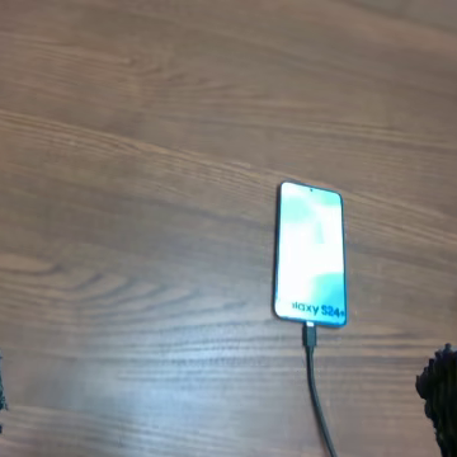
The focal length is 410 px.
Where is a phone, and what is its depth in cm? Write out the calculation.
Pixel: (310, 255)
Endpoints: (275, 252), (344, 255)
Span in pixels = √((344 − 275)² + (255 − 252)²) = 69 px
True span ≈ 7.7 cm
Depth = focal length × true span ÷ span in pixels = 410 × 7.7 ÷ 69 = 45.8 cm
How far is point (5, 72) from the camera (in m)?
0.465
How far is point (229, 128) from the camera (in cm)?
49.6
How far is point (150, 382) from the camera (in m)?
0.354
